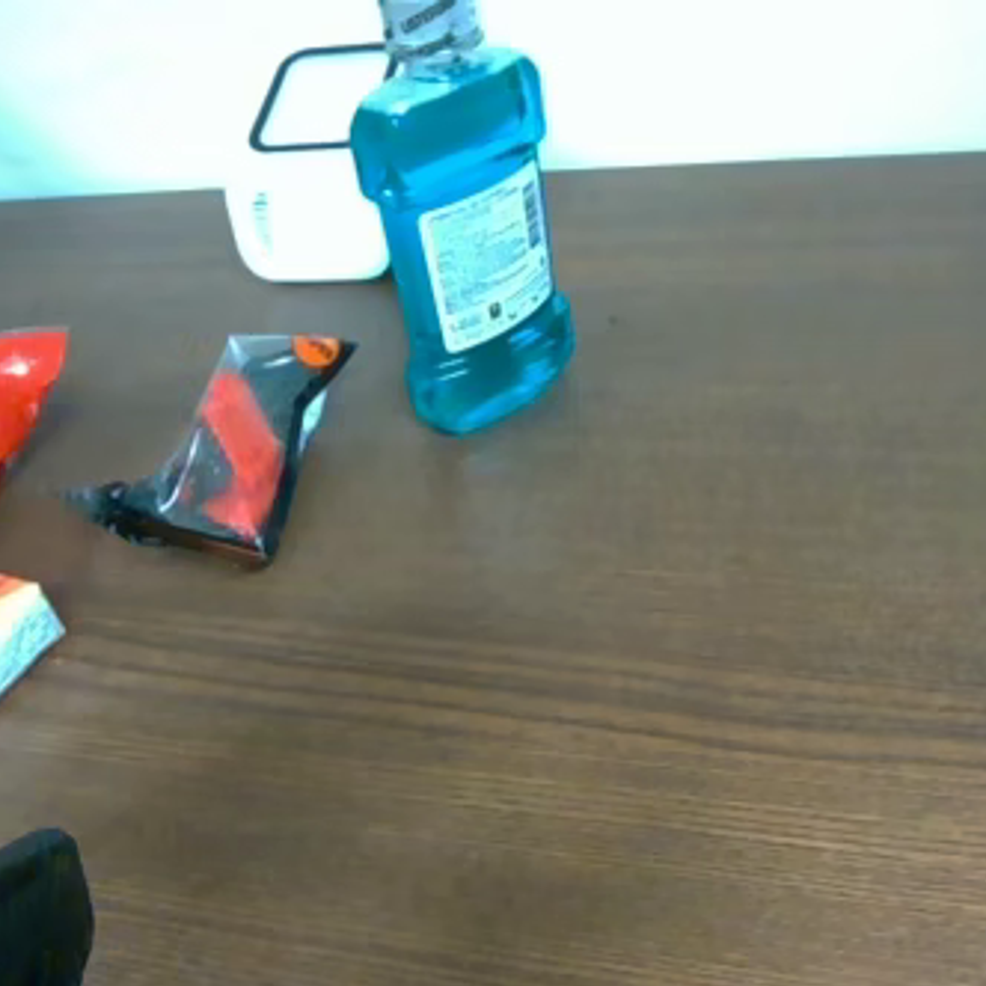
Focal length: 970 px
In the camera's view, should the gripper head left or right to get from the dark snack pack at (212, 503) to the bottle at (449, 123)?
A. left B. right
B
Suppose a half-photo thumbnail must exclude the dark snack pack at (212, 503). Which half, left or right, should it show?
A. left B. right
B
